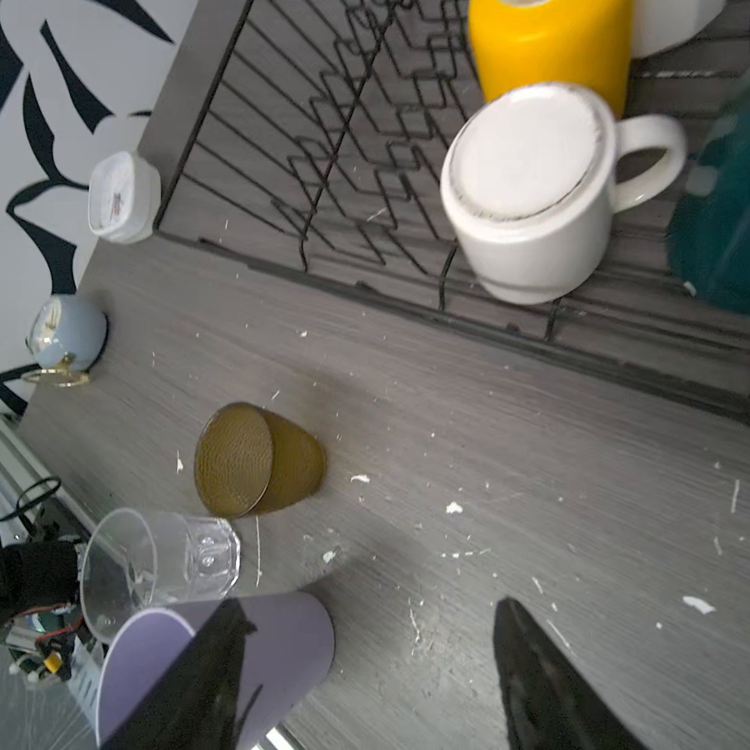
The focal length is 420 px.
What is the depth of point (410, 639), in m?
0.283
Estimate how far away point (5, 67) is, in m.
0.514
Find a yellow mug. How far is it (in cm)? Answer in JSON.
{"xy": [537, 40], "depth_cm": 20.1}
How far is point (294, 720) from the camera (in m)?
0.308
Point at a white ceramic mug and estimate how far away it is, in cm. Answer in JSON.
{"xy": [533, 196], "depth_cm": 19.7}
